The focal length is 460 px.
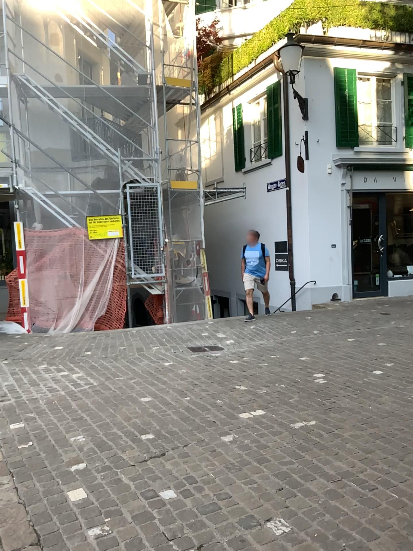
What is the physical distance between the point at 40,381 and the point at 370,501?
3.66 meters

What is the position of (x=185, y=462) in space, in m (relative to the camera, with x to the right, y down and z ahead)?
(-0.13, 1.20, 2.84)

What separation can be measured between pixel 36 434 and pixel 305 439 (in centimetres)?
196

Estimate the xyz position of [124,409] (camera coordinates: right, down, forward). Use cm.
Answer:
(-69, 118, 389)

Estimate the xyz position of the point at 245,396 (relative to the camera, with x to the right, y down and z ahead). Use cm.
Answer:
(36, 113, 411)

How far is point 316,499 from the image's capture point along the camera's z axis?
2.36m

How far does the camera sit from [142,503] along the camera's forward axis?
2.40m

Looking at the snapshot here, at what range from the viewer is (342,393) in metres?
4.07

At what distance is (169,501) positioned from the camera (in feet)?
7.90

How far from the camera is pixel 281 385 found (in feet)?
14.5

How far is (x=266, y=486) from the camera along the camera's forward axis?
8.23 feet

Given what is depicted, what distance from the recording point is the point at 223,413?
368 cm

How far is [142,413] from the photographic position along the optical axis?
148 inches

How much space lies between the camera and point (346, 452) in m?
2.88
